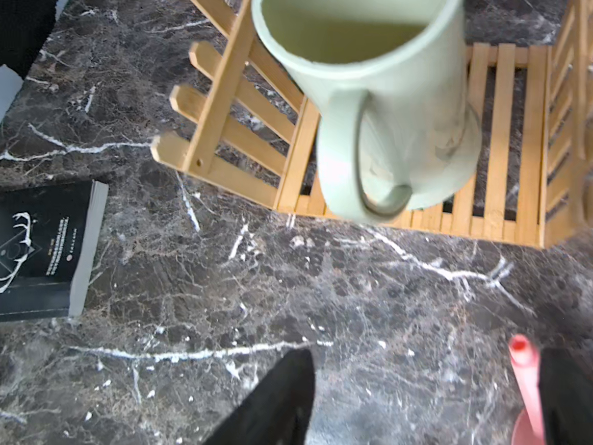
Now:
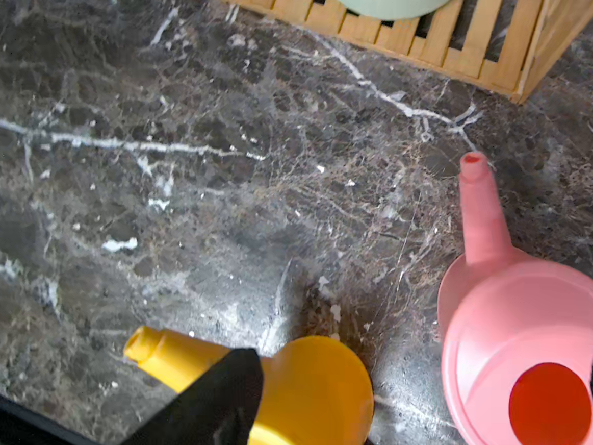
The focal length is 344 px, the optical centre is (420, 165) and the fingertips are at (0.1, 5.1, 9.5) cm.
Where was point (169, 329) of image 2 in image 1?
out of view
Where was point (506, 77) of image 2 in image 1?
[527, 233]
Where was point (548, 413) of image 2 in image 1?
out of view
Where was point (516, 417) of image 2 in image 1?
out of view
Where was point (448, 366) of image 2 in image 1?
out of view
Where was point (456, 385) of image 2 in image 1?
out of view
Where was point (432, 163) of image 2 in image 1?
[479, 319]
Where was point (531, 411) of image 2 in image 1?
out of view
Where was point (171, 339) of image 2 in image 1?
out of view
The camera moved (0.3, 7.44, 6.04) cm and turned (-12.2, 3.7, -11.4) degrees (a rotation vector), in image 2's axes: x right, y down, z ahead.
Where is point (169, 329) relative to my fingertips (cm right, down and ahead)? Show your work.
In image 1: out of view, so can't triangulate
Depth by eye ≈ 19.9 cm
Right of the camera ≈ -14.6 cm
Down from the camera ≈ 8.9 cm
From the fingertips = (right, down, depth) − fingertips = (-14.6, 8.9, 19.9) − (0.1, 5.1, 9.5) = (-14.7, 3.8, 10.4) cm
Between the fingers? no
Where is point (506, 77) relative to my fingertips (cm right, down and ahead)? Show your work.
In image 1: (527, 233)
Lens distortion: small, but non-square pixels can throw off triangulation
Depth by eye ≈ 28.4 cm
Right of the camera ≈ 7.1 cm
Down from the camera ≈ -6.8 cm
From the fingertips = (right, down, depth) − fingertips = (7.1, -6.8, 28.4) − (0.1, 5.1, 9.5) = (7.0, -11.9, 18.9) cm
Between the fingers? no
